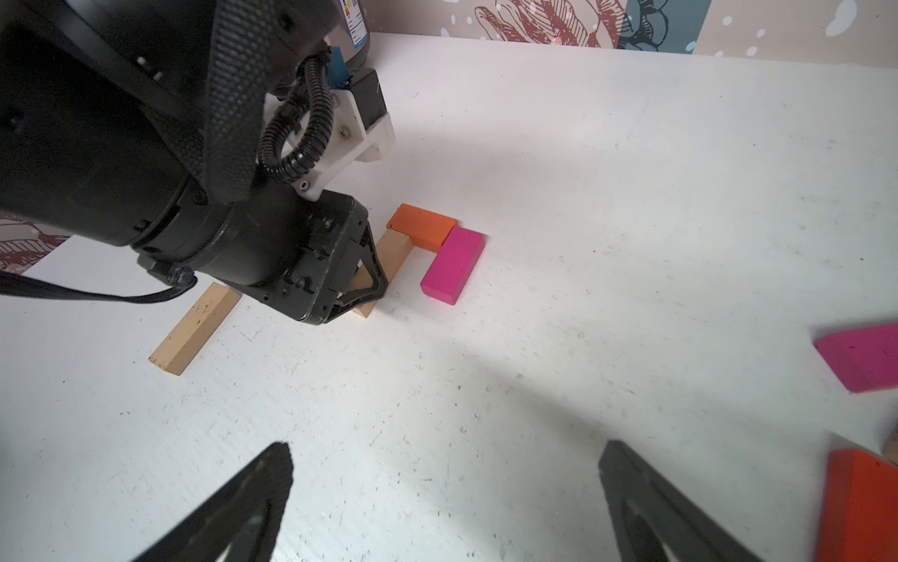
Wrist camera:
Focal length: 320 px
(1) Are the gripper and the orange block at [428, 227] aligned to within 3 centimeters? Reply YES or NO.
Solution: YES.
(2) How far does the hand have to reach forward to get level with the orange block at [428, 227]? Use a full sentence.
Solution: Along where the gripper points, the separation between its tips and the orange block at [428, 227] is 203 millimeters.
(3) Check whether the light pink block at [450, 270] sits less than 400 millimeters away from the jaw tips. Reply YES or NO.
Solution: YES.
